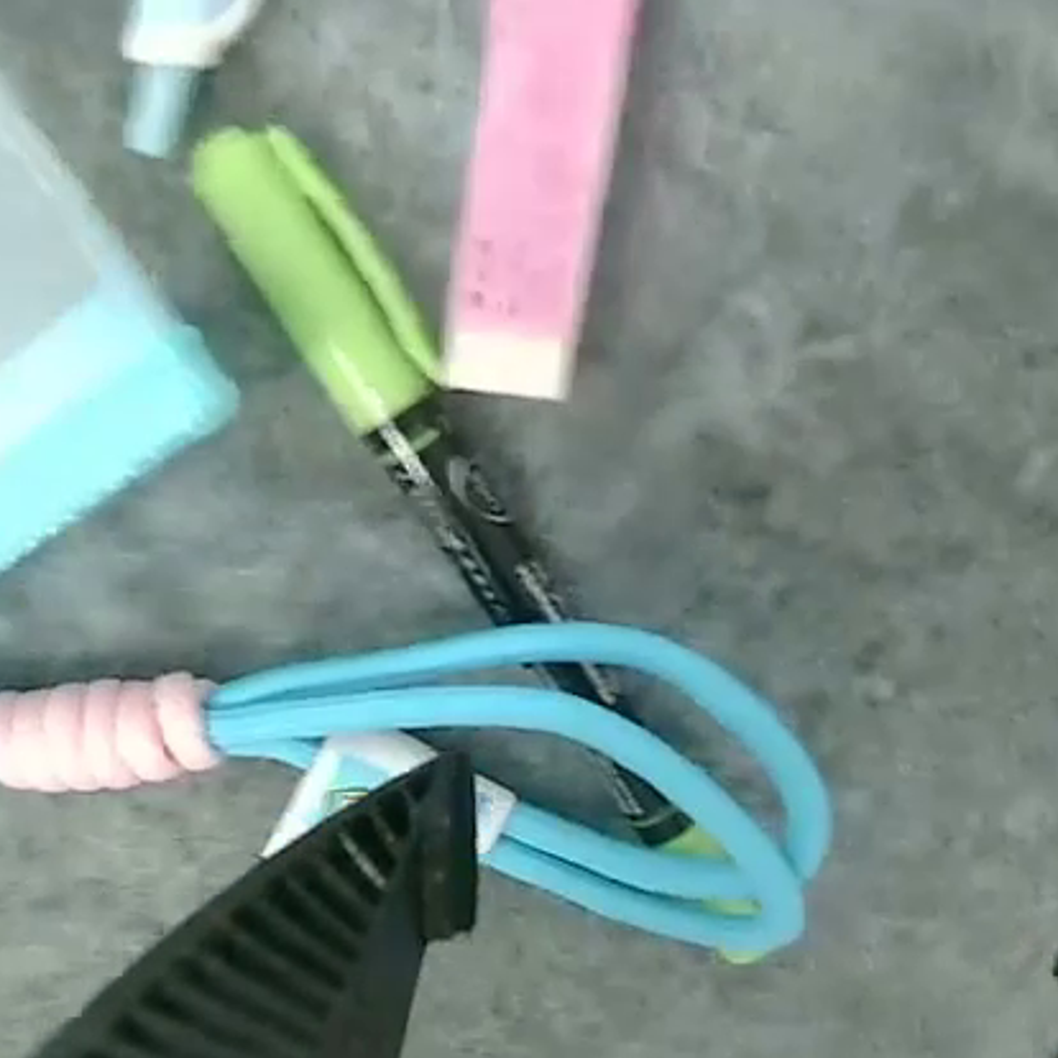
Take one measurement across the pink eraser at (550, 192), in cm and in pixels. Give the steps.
Physical size ≈ 1.7 cm
Endpoints: (465, 180), (604, 200)
Apparent size = √((604 - 465)² + (200 - 180)²) = 140 px
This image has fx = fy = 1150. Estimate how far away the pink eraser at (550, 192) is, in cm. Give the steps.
Depth = focal length · physical size / apparent size = 1150 · 1.7 / 140 = 14.0 cm
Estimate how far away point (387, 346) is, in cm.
14.7
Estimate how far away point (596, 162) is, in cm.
13.8
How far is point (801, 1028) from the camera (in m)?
0.18
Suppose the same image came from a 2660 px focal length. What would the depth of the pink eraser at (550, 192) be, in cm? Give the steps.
Depth = focal length · physical size / apparent size = 2660 · 1.7 / 140 = 32.3 cm
